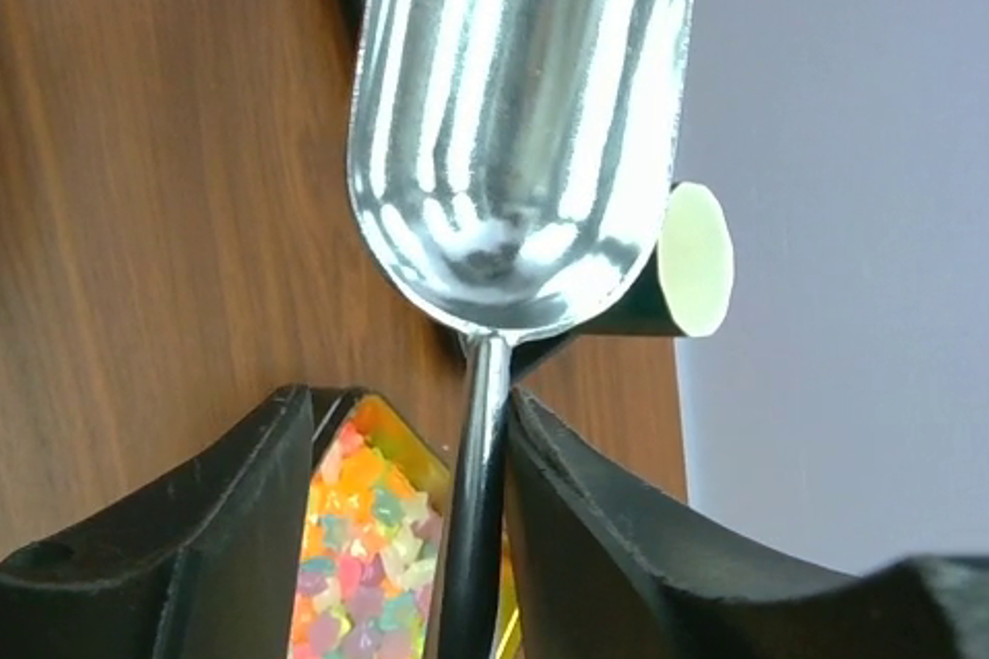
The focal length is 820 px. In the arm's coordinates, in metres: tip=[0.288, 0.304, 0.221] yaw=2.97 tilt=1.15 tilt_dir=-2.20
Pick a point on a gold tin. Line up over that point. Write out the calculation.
Gold tin: pixel (374, 624)
Spot straight below the gripper: (7, 386)
Error right in the picture ≈ 0.174 m
Error up in the picture ≈ -0.119 m
Picture right, in the arm's axes = (cos(yaw), sin(yaw)) = (cos(2.97), sin(2.97)) = (-0.985, 0.171)
Picture up, in the arm's axes = (-sin(yaw), cos(yaw)) = (-0.171, -0.985)
Move = error right · picture right + error up · picture up = 0.174 · (-0.985, 0.171) + (-0.119) · (-0.171, -0.985) = (-0.151, 0.147) m
New position = tip + move = (0.288, 0.304) + (-0.151, 0.147) = (0.137, 0.451) m
Distance to move = √((-0.151)² + 0.147²) = 0.211 m
Lined up already (within 0.02 m)? 0.211 ≥ 0.02, so no
